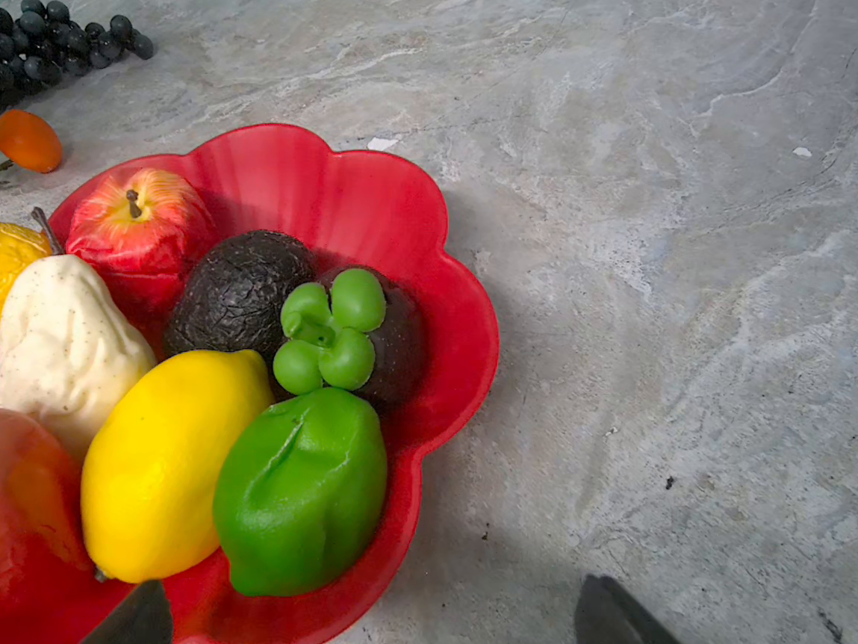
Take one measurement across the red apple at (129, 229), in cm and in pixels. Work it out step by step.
Actual size: about 5.7 cm
Endpoints: (85, 197), (188, 273)
Size in pixels = sqrt((188 - 85)^2 + (273 - 197)^2) = 128 px
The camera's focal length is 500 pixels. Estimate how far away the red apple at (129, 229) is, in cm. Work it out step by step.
Distance from the camera = focal length * actual size / size in pixels = 500 * 5.7 / 128 = 22.3 cm
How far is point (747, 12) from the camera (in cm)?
36.9
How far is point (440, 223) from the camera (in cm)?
22.6
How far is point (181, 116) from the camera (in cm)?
40.1
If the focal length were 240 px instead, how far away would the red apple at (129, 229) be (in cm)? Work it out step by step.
Distance from the camera = focal length * actual size / size in pixels = 240 * 5.7 / 128 = 10.7 cm
